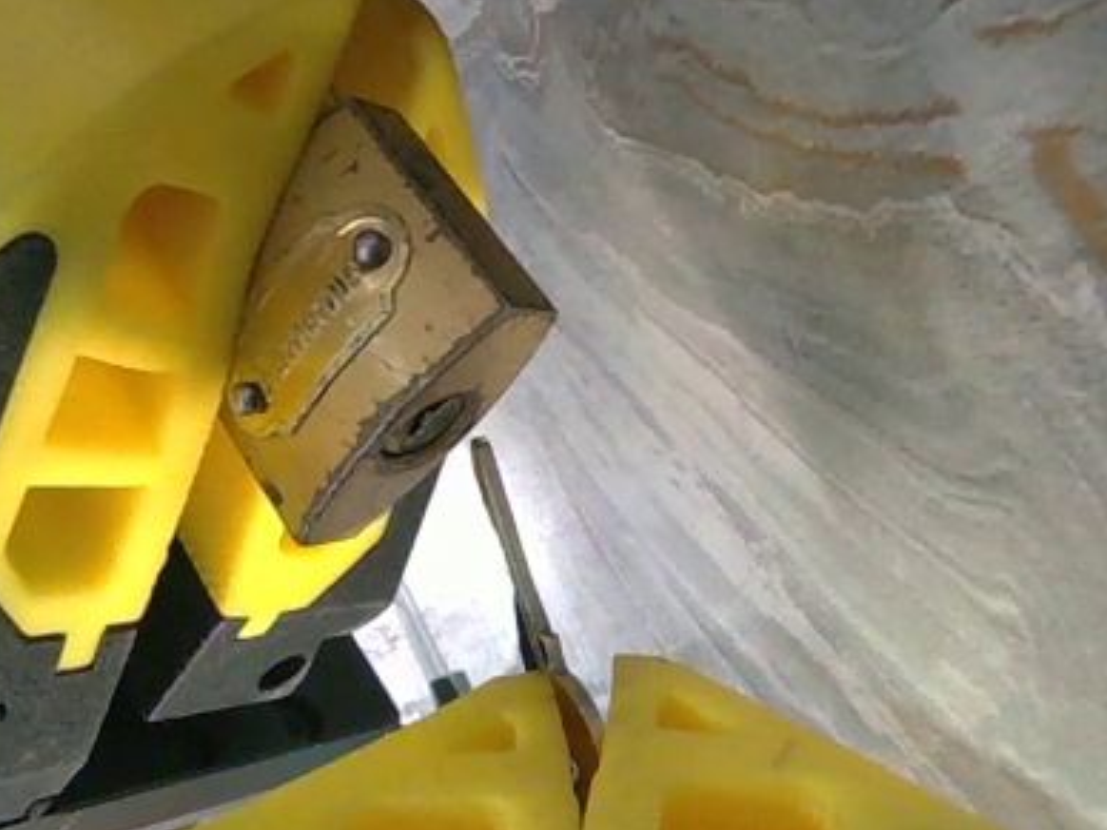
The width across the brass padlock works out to 1.2 inches.
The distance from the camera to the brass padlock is 3.6 inches.
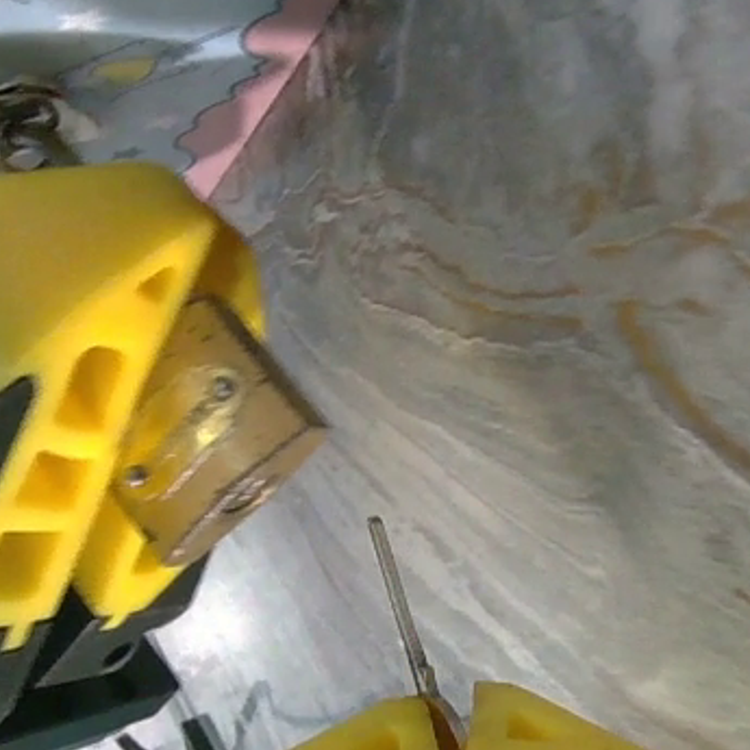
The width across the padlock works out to 1.2 inches.
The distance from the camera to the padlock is 4.5 inches.
